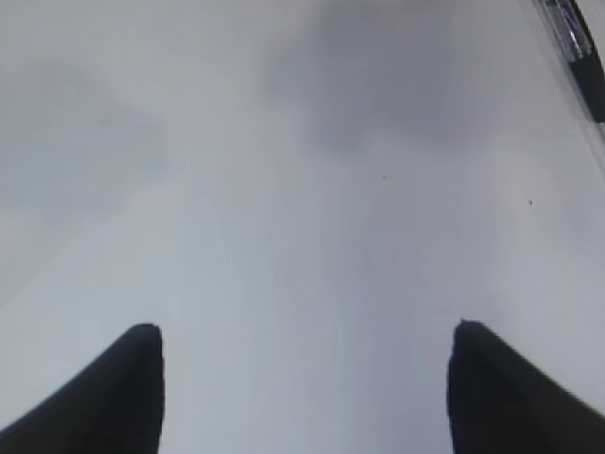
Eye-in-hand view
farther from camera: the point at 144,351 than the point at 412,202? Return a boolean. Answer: False
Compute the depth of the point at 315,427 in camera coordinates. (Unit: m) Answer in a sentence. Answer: In camera coordinates, the point at 315,427 has a depth of 0.27 m.
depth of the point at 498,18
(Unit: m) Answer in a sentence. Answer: Measured from the camera, the point at 498,18 is 0.26 m away.
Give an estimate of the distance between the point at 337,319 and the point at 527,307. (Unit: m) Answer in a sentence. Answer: The real-world distance between the point at 337,319 and the point at 527,307 is approximately 0.09 m.
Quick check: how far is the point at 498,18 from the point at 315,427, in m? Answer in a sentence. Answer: distance from the point at 498,18 to the point at 315,427 is roughly 0.20 m
